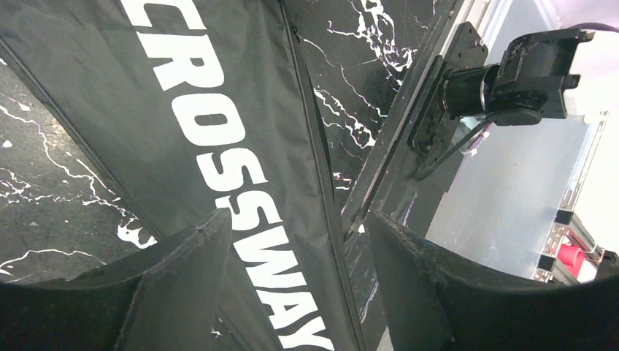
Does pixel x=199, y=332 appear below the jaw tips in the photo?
yes
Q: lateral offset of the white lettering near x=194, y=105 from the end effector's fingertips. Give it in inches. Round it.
left 3 in
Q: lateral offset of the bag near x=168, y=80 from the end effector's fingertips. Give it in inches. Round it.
left 4 in
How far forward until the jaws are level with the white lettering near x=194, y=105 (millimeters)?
about 129 mm
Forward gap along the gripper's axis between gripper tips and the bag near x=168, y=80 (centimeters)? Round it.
about 14 cm
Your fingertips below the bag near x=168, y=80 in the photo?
yes
